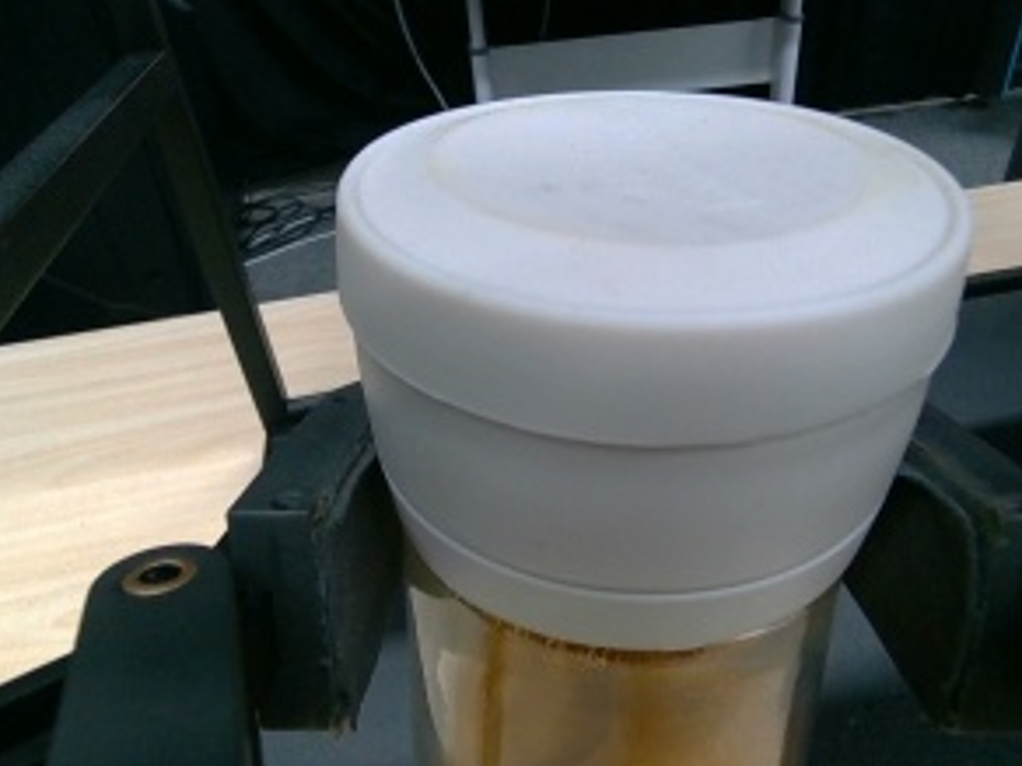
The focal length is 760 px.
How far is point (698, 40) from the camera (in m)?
1.725
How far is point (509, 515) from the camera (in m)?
0.063
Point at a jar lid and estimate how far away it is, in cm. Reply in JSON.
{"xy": [652, 267], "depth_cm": 5.4}
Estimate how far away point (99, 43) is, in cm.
120.8
